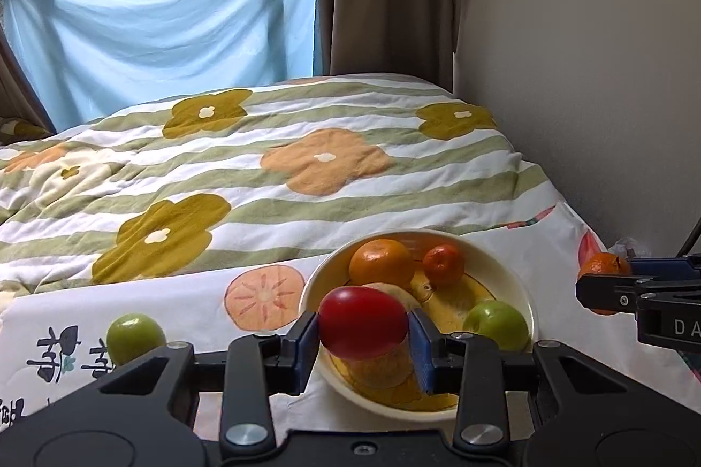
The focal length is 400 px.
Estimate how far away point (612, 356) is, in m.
0.313
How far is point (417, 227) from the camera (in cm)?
72.4
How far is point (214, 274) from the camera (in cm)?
39.6
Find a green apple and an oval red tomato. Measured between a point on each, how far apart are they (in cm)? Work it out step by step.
Green apple: at (135, 335), depth ≈ 28.0 cm
Oval red tomato: at (360, 322), depth ≈ 13.9 cm
Offset across the image ≈ 19.4 cm
Depth offset = 28.0 - 13.9 = 14.1 cm
Straight-line distance = √(offset across the image² + depth offset²) = √(19.4² + 14.1²) = 24.0 cm
